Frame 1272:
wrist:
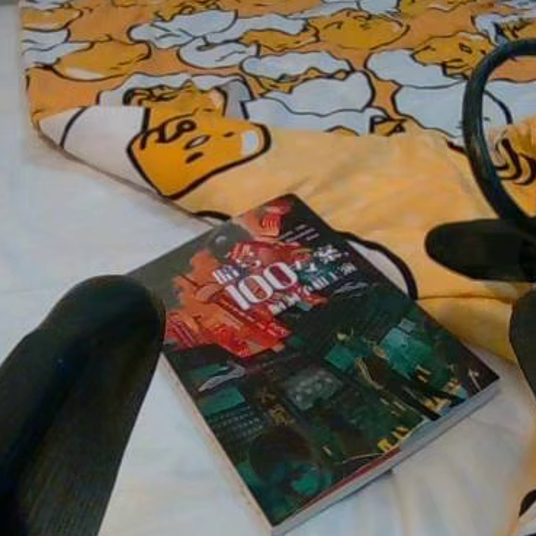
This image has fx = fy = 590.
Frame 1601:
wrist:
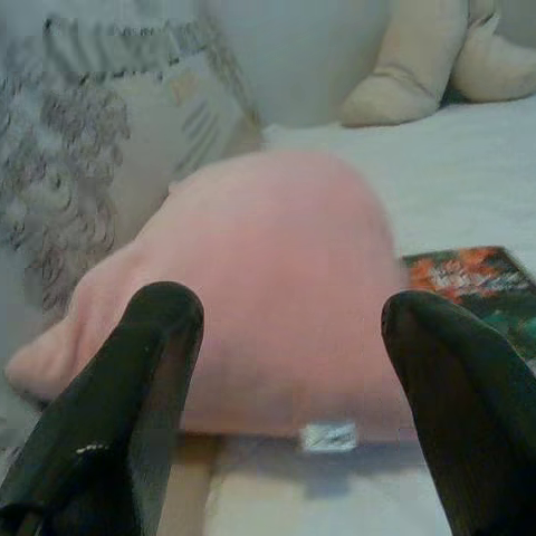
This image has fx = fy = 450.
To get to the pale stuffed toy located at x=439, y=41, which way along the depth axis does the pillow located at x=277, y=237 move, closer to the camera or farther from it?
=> Farther.
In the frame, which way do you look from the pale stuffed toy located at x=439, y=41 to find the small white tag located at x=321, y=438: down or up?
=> Down.
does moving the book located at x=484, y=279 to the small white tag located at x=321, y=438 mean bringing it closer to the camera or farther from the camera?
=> Closer.
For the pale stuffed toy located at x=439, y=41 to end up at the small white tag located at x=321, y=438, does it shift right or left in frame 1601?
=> Left.
